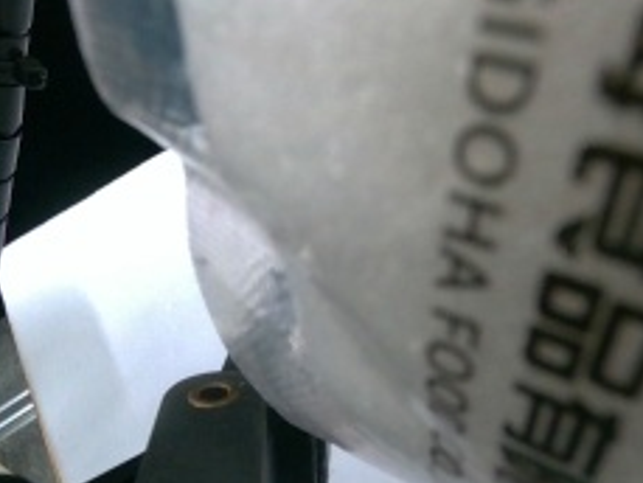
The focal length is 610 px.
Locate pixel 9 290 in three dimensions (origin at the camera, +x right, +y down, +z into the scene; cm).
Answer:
(-16.5, 2.7, 33.5)

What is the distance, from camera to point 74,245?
34.3 centimetres

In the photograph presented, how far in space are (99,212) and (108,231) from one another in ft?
0.067

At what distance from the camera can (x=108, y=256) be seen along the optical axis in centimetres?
32.8

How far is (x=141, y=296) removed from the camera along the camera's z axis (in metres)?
0.300

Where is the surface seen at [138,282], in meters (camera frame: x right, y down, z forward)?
(-0.089, 0.020, 0.307)

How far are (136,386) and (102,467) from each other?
3.6cm

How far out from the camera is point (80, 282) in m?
0.321

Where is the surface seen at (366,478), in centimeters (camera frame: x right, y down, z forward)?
(1.5, 8.1, 20.4)

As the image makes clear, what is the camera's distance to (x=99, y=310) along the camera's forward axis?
0.994ft

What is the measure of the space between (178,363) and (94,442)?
1.76 inches

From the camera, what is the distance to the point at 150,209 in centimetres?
34.5

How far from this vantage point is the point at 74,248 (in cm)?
34.2

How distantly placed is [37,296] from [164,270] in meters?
0.072

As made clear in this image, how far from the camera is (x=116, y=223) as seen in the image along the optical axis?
0.346 metres

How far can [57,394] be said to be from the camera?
0.276 meters
